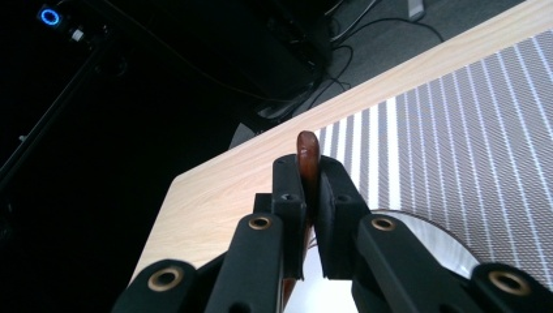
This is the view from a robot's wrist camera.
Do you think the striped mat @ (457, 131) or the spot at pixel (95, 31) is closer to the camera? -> The striped mat @ (457, 131).
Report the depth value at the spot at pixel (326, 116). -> Maybe 41.5 cm.
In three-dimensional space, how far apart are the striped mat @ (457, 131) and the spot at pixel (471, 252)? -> About 12.5 cm apart.
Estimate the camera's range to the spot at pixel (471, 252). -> About 17.8 cm.
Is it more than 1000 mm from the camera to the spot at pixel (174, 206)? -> no
